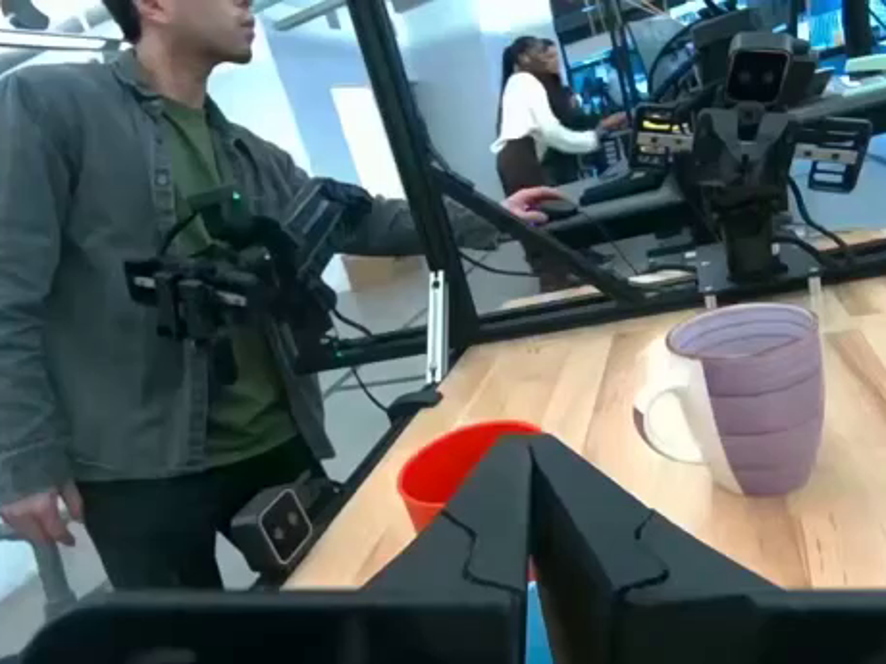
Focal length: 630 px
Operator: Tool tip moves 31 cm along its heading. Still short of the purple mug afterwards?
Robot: nope
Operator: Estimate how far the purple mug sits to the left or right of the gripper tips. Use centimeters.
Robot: 13.2 cm to the right
